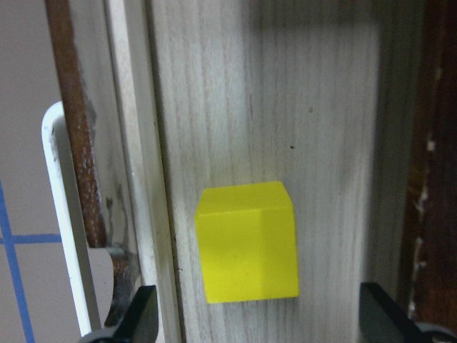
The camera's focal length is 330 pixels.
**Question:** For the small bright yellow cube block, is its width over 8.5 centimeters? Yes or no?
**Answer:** No.

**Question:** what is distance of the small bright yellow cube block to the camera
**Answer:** 16.1 centimeters.

